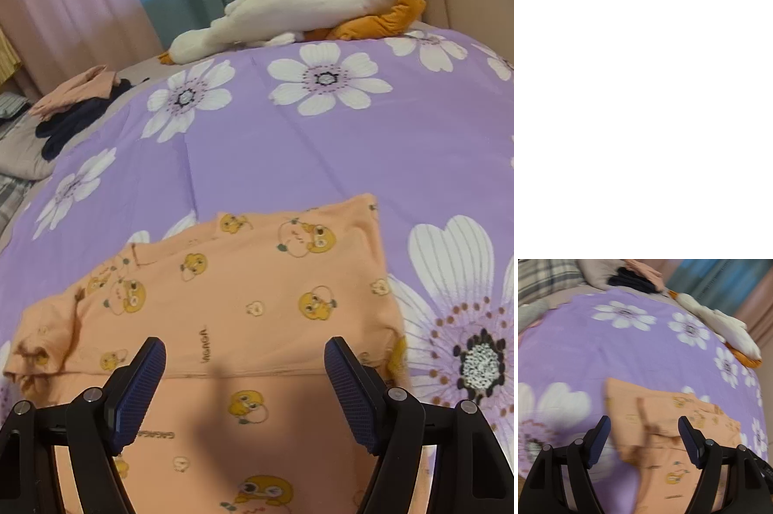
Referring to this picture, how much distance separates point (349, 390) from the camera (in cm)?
8.4

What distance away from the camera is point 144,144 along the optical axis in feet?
1.571

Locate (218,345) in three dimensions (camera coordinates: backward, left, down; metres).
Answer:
(-0.188, 0.029, 0.065)

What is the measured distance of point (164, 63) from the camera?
78.8 cm

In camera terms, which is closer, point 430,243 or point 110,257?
point 430,243

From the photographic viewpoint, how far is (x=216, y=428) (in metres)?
0.149

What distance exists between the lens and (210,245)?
0.785 feet

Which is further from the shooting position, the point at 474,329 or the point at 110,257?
the point at 110,257

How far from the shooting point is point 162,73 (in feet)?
2.324

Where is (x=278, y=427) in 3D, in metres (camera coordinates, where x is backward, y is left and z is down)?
(-0.141, -0.014, 0.105)

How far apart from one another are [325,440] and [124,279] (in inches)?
8.91

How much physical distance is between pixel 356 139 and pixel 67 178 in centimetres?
65.8

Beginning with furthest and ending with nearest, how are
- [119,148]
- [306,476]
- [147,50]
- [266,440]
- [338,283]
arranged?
1. [147,50]
2. [119,148]
3. [338,283]
4. [266,440]
5. [306,476]

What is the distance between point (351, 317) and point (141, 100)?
2.162 feet

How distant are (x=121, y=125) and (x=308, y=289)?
2.055 feet

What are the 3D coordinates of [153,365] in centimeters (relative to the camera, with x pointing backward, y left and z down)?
(-9.5, 4.1, 4.3)

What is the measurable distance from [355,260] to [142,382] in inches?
6.19

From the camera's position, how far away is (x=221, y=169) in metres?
0.329

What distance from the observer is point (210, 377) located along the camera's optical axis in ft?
0.568

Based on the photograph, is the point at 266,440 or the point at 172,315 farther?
the point at 172,315

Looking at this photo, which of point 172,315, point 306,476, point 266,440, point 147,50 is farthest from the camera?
point 147,50

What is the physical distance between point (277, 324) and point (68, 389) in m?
0.216

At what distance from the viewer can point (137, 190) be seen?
37.2cm
